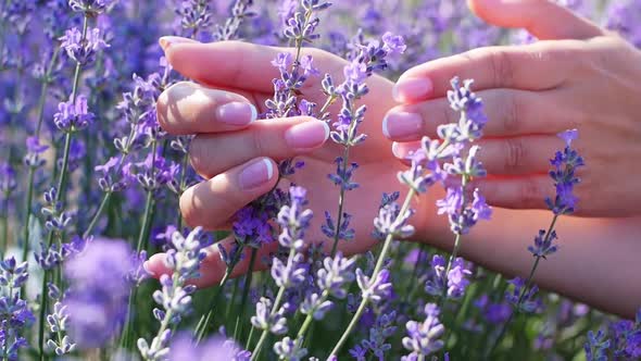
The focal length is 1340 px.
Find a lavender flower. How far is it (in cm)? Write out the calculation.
Pixel: (98, 291)
Edges: (87, 347), (108, 240)
Size in the image = √((108 − 87)² + (347 − 240)²) = 109 px
True size ≈ 3.5 cm
Depth = focal length × true size ÷ size in the image = 1340 × 3.5 ÷ 109 = 43.0 cm
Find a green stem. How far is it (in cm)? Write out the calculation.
Pixel: (38, 136)
Edges: (23, 260), (58, 47)
Size in the image = √((58 − 23)² + (260 − 47)²) = 216 px
True size ≈ 10.2 cm
Depth = focal length × true size ÷ size in the image = 1340 × 10.2 ÷ 216 = 63.3 cm
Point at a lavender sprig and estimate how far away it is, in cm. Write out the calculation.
Pixel: (422, 183)
Edges: (335, 355), (469, 81)
Size in the image = √((469 − 335)² + (355 − 81)²) = 305 px
True size ≈ 10.0 cm
Depth = focal length × true size ÷ size in the image = 1340 × 10.0 ÷ 305 = 43.9 cm
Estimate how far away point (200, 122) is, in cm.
50.3
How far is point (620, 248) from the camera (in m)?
0.645
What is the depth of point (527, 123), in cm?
57.4
